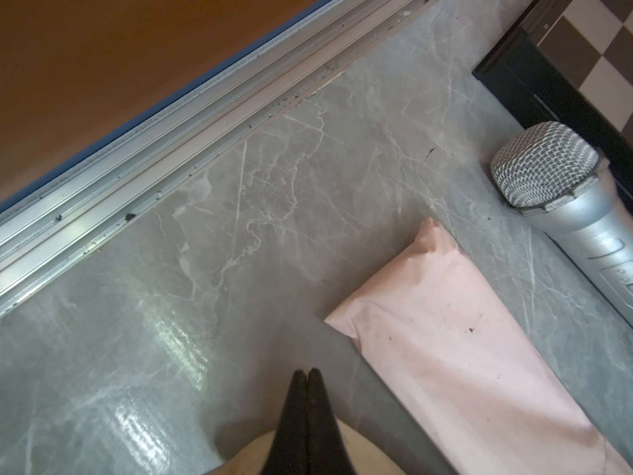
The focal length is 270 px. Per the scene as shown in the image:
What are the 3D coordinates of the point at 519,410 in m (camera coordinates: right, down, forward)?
(0.111, 0.088, 0.150)

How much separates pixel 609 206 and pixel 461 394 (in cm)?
12.6

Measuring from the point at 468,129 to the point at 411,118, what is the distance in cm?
4.4

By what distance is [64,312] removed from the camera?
12.6cm

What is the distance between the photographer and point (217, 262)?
0.144 metres

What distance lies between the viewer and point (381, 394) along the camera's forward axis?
15.2 cm

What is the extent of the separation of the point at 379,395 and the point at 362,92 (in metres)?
0.177

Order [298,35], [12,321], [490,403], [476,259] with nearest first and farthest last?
[12,321], [490,403], [476,259], [298,35]

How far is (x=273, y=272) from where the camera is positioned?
0.149m

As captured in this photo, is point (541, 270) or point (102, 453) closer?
point (102, 453)

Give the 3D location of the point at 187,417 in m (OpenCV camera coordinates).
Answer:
(-0.064, 0.083, 0.130)

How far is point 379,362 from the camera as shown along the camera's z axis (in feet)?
0.451

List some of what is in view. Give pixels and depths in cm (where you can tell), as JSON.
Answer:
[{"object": "silver microphone", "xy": [578, 214], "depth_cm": 15.2}, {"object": "pink sleeve", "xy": [450, 342], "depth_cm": 14.1}, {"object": "wall rail", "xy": [60, 230]}]

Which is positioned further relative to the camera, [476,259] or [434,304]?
[476,259]

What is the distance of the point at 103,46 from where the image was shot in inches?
6.98

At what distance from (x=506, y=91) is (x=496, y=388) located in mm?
185

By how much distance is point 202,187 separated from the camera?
148 millimetres

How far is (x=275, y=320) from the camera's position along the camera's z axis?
0.478ft
